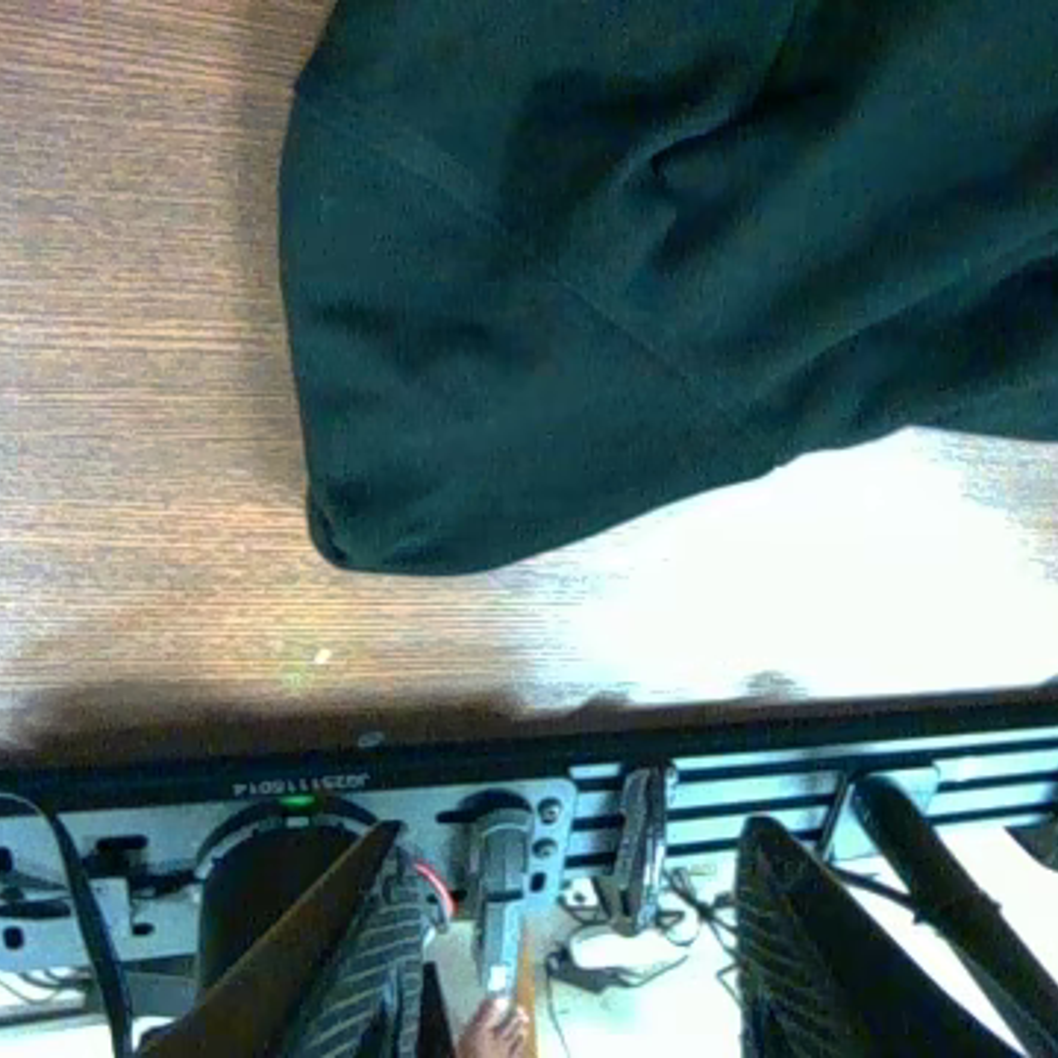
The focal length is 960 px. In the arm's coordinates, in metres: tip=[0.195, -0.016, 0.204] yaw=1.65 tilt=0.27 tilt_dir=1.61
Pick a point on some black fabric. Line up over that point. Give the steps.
Black fabric: at (703, 236)
Where the gripper would land: (392, 333)
Error right in the image: about 0.094 m
Error up in the image: about 0.024 m
Image right, in the arm's axes = (cos(yaw), sin(yaw)) = (cos(1.65), sin(1.65)) = (-0.079, 0.997)
Image up, in the arm's axes = (-sin(yaw), cos(yaw)) = (-0.997, -0.079)
Move = error right * image right + error up * image up = 0.094 * (-0.079, 0.997) + 0.024 * (-0.997, -0.079) = (-0.031, 0.092) m
Goal = tip + move = (0.195, -0.016) + (-0.031, 0.092) = (0.164, 0.076) m
Distance to move = sqrt((-0.031)^2 + 0.092^2) = 0.097 m
Lined up to begin with (within 0.02 m)? 0.097 >= 0.02, so no
